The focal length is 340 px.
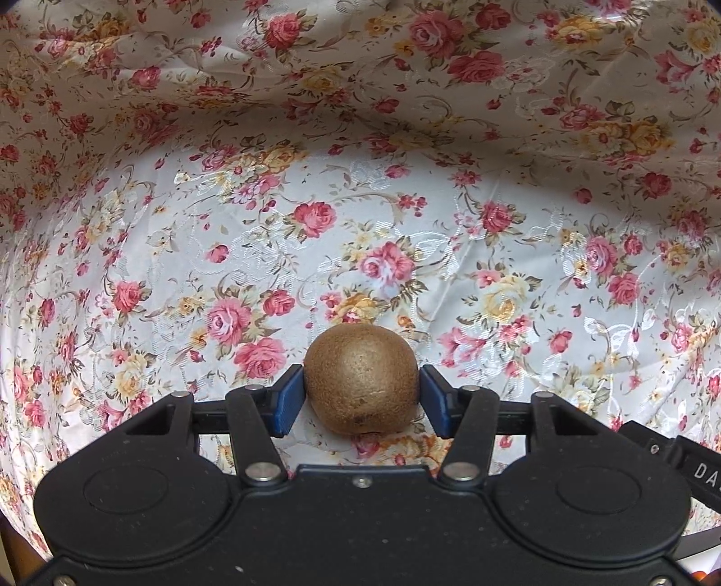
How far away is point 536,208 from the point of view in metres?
0.194

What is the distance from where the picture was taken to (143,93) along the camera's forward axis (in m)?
0.169

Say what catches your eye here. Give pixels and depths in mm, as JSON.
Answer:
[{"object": "floral cloth", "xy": [316, 217], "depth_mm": 196}, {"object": "brown fuzzy kiwi", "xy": [362, 379], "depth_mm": 123}]

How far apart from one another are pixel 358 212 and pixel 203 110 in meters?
0.155

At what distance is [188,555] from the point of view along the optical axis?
0.036m

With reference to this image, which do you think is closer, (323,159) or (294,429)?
(294,429)

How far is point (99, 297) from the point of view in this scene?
18.2cm

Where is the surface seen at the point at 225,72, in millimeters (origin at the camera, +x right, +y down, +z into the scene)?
(-83, -132, 157)

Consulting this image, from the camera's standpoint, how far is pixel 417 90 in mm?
171

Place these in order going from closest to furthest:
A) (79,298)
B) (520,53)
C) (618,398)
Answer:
1. (520,53)
2. (618,398)
3. (79,298)

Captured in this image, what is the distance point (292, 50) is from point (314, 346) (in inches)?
6.04

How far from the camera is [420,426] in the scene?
169 millimetres

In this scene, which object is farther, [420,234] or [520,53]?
[420,234]

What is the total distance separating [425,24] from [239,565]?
0.203 m

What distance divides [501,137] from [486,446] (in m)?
0.197

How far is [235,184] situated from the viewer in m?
0.203

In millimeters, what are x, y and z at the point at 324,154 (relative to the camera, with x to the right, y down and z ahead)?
(-26, -91, 206)

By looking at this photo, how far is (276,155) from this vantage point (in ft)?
0.679
